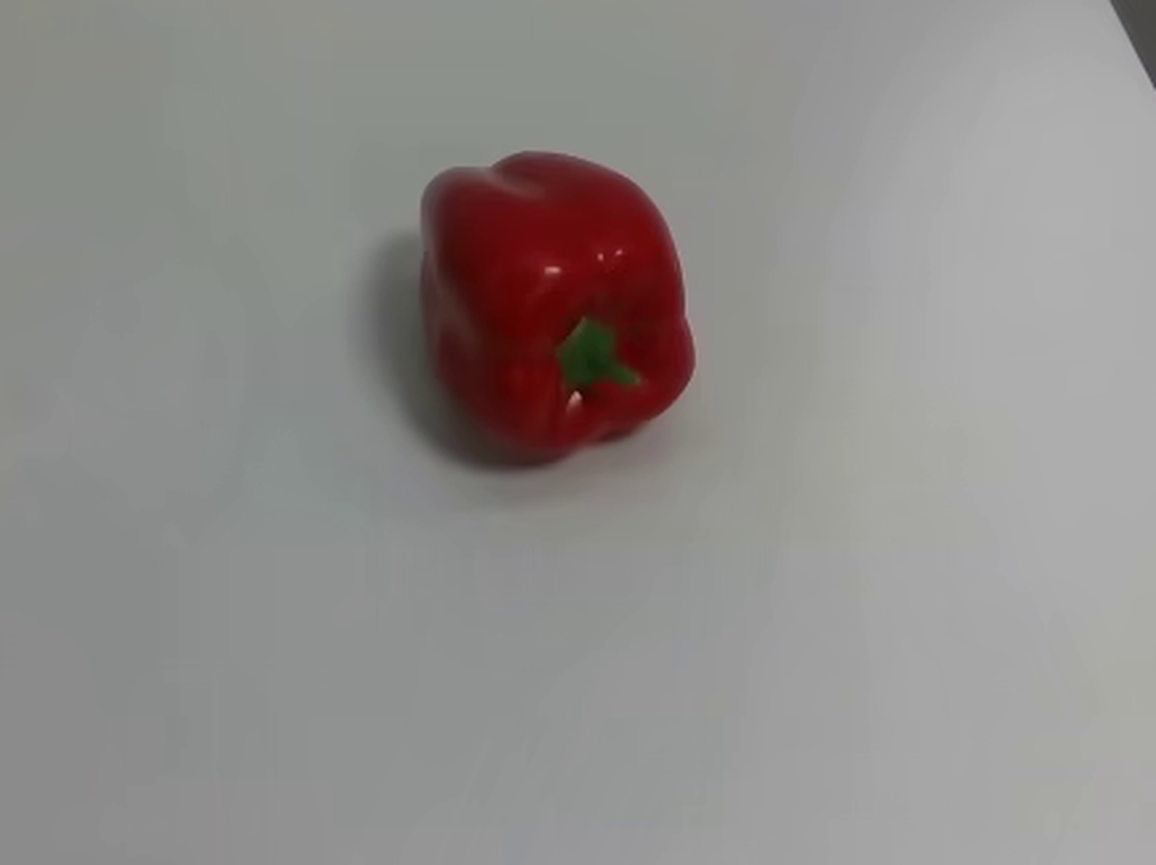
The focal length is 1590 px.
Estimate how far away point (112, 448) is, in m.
0.46
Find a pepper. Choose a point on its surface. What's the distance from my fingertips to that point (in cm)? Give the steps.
Where the fingertips would meet: pixel (558, 754), depth ≈ 12.0 cm
Pepper: pixel (556, 302), depth ≈ 42.0 cm
Forward = object depth - fingertip depth = 42.0 - 12.0 = 30.0 cm
Right of the fingertips ≈ 1.1 cm
Down from the fingertips ≈ -4.2 cm
Straight-line distance = √(forward² + right² + down²) = √(30.0² + 1.1² + (-4.2)²) = 30.3 cm
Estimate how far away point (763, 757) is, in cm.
40.1
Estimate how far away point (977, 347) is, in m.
0.48
